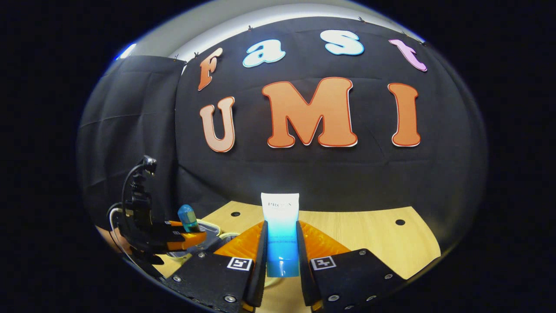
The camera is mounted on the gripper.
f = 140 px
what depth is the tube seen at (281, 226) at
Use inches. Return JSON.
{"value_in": 5.1}
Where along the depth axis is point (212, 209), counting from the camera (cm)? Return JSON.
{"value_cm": 83.2}
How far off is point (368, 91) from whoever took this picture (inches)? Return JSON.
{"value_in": 14.4}
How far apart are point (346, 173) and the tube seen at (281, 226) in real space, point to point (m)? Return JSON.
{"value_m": 0.460}
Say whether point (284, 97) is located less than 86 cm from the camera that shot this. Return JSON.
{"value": true}
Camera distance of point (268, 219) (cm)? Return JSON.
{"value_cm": 13.7}
